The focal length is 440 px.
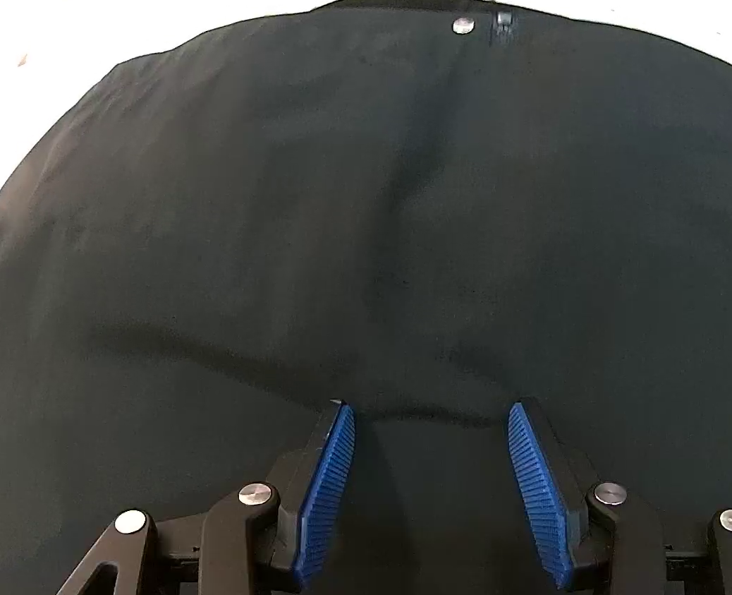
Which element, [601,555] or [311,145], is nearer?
[601,555]

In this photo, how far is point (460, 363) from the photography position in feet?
0.389

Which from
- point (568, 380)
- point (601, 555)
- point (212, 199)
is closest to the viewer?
point (601, 555)

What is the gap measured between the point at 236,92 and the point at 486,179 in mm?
126

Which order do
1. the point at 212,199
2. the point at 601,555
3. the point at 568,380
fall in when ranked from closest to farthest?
the point at 601,555
the point at 568,380
the point at 212,199

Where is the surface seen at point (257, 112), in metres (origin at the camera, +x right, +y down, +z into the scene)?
(-0.050, -0.080, 0.176)

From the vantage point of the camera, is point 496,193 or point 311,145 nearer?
point 496,193

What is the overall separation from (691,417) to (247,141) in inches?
7.47

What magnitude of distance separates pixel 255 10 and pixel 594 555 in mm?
397

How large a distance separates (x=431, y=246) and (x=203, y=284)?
0.080m

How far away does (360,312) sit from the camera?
5.13 inches

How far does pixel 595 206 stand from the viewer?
12.9 cm

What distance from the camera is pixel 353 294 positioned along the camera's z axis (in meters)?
0.133

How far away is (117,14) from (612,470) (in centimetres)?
67.0

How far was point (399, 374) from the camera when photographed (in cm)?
12.2

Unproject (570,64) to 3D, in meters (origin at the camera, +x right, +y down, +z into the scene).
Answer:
(0.088, -0.106, 0.159)

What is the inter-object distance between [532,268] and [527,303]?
0.012 m

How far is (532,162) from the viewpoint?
0.141 metres

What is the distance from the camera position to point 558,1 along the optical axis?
0.711 ft

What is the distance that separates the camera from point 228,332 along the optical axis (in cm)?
13.8

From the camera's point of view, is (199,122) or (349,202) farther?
(199,122)

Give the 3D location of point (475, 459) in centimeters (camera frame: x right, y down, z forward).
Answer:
(2.8, 4.4, 10.8)

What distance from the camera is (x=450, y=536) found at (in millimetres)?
101
